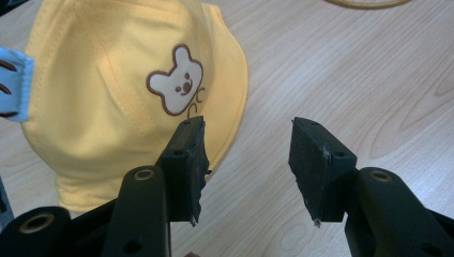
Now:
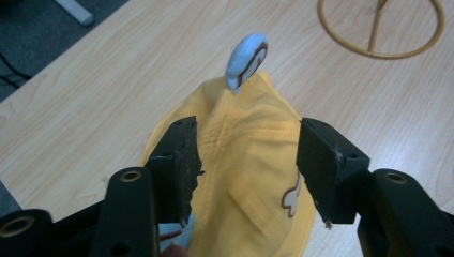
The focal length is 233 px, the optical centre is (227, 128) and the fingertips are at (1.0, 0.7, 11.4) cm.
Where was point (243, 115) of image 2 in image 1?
out of view
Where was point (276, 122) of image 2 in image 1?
[156, 1]
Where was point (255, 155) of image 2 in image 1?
[131, 33]
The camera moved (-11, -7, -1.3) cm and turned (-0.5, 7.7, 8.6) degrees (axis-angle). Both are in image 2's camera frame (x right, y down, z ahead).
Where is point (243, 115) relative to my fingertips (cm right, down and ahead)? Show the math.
Match in image 1: out of view, so can't triangulate
Depth by eye ≈ 15.4 cm
Right of the camera = (x - centre x) × depth / focal length = (243 - 227) × 15.4 / 233 = 1.1 cm
Down from the camera = (y - centre y) × depth / focal length = (115 - 128) × 15.4 / 233 = -0.9 cm
Offset = (right, down, depth) - fingertips = (1.1, -0.9, 15.4) - (1.0, 0.7, 11.4) = (0.1, -1.6, 4.0) cm
Between the fingers? no
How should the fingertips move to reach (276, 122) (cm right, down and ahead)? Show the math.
Match in image 1: (156, 1)
Lens distortion: small
Corrected for the turn = (156, 1) rotated by (0.5, -7.7, -8.6) degrees = (100, 6)
Disparity in x = 100 - 276 = -176 px
Pixels from centre = 100 - 227 = -127 px
Depth = (focal length × move right - pixels from centre × move ahead) / disparity = (233 × (-11) - (-127) × (-1.3)) / (-176) = (-2563 - 165.1) / (-176) = -2728.1 / (-176) = 15.5 cm
Right of the camera = (x - centre x) × depth / focal length = (276 - 227) × 15.5 / 233 = 3.3 cm
Down from the camera = (y - centre y) × depth / focal length = (122 - 128) × 15.5 / 233 = -0.4 cm
Offset = (right, down, depth) - fingertips = (3.3, -0.4, 15.5) - (1.0, 0.7, 11.4) = (2.3, -1.1, 4.1) cm
Between the fingers? no
